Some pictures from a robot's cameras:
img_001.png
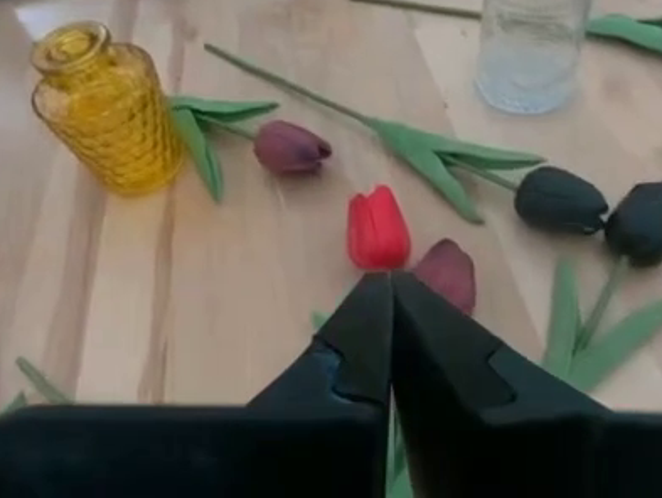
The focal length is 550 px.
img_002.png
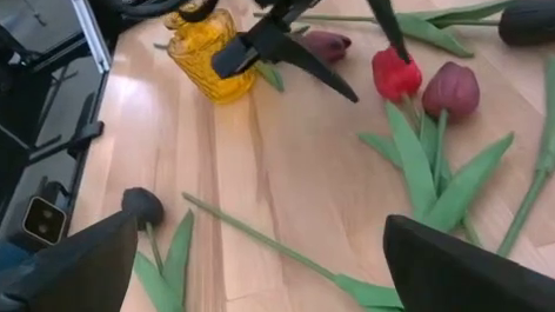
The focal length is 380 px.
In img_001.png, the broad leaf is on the right.
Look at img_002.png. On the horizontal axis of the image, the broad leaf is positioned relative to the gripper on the left.
